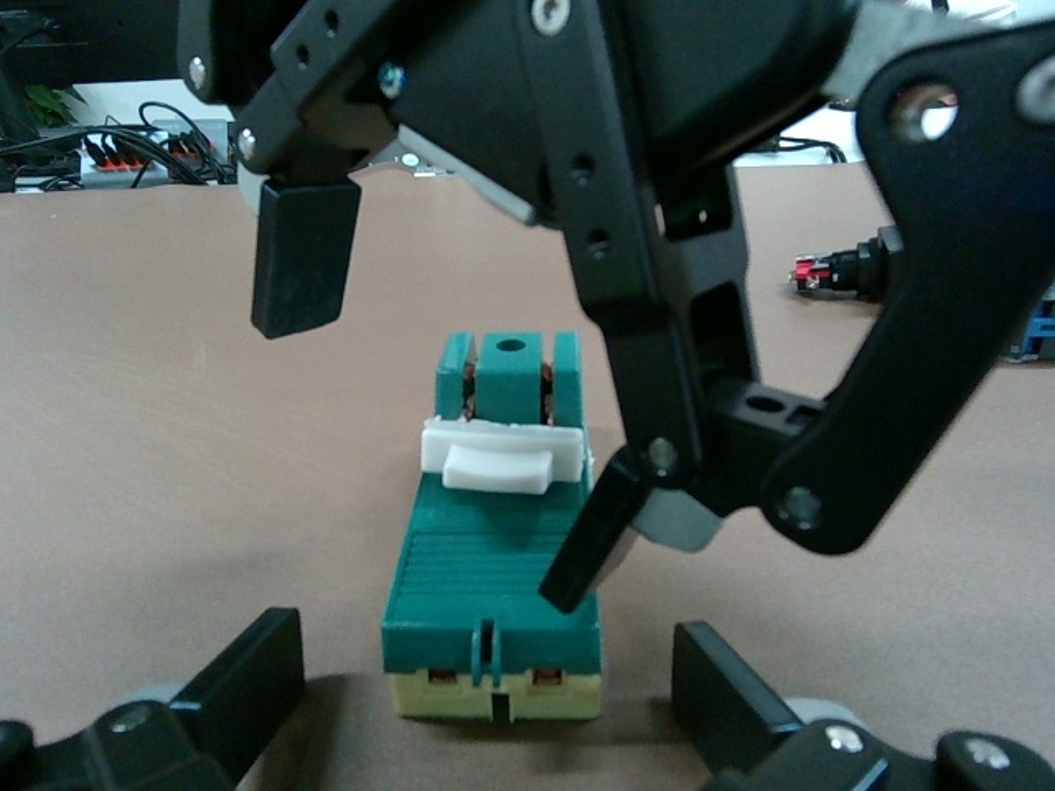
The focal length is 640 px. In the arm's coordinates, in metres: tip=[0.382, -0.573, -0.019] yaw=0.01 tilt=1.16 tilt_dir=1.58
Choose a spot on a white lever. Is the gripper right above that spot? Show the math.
White lever: pixel (497, 463)
Going straight down, the gripper lands at: (492, 644)
Error right in the image ≈ 0.004 m
Error up in the image ≈ 0.003 m
Image right, in the arm's axes = (cos(yaw), sin(yaw)) = (cos(0.01), sin(0.01)) = (1.000, 0.010)
Image up, in the arm's axes = (-sin(yaw), cos(yaw)) = (-0.010, 1.000)
Move = error right × image right + error up × image up = 0.004 × (1.000, 0.010) + 0.003 × (-0.010, 1.000) = (0.004, 0.003) m
Target = tip + move = (0.382, -0.573) + (0.004, 0.003) = (0.386, -0.570) m
Distance to move = √(0.004² + 0.003²) = 0.005 m
Lined up (within 0.02 m)? 0.005 < 0.02, so yes
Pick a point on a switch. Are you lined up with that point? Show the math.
Switch: pixel (492, 569)
Going straight down, the gripper lands at: (492, 644)
Error right in the image ≈ 0.003 m
Error up in the image ≈ -0.015 m (measured in the arm's xy plane; from this camera angle, the point appears above the landing spot)
Image right, in the arm's axes = (cos(yaw), sin(yaw)) = (cos(0.01), sin(0.01)) = (1.000, 0.010)
Image up, in the arm's axes = (-sin(yaw), cos(yaw)) = (-0.010, 1.000)
Move = error right × image right + error up × image up = 0.003 × (1.000, 0.010) + (-0.015) × (-0.010, 1.000) = (0.003, -0.015) m
Target = tip + move = (0.382, -0.573) + (0.003, -0.015) = (0.385, -0.588) m
Distance to move = √(0.003² + (-0.015)²) = 0.015 m
Lined up (within 0.02 m)? 0.015 < 0.02, so yes
